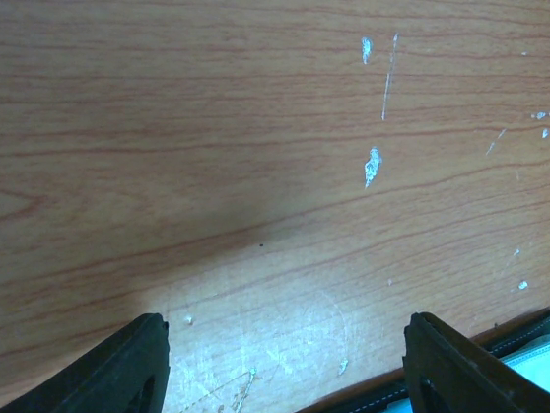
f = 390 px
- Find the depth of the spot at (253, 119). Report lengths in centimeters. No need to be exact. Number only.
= 11
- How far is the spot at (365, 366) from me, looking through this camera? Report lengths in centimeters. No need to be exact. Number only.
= 14
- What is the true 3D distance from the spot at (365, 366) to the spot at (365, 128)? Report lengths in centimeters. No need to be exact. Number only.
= 9
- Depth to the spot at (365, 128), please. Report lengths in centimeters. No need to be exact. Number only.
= 13
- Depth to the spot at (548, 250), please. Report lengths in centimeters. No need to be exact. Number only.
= 19
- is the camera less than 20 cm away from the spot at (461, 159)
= Yes
